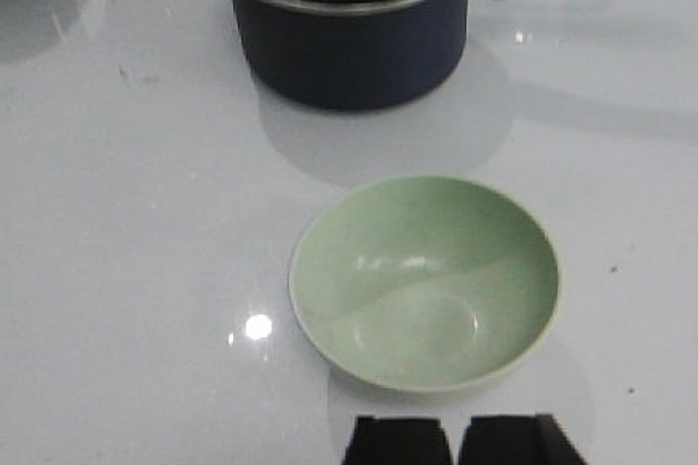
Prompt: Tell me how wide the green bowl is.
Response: 13.3 cm

